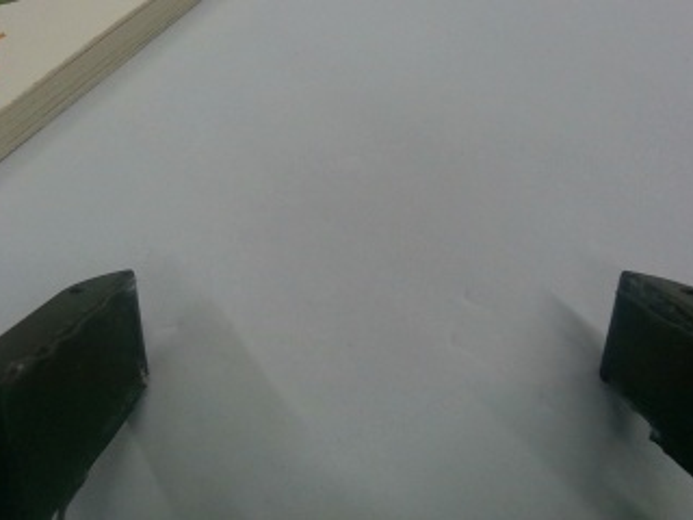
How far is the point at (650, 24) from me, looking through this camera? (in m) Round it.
0.15 m
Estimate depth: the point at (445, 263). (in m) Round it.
0.11 m
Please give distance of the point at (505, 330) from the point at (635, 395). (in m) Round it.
0.03 m
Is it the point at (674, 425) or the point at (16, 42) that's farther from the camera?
The point at (16, 42)
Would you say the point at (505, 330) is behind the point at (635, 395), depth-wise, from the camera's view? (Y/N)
Y
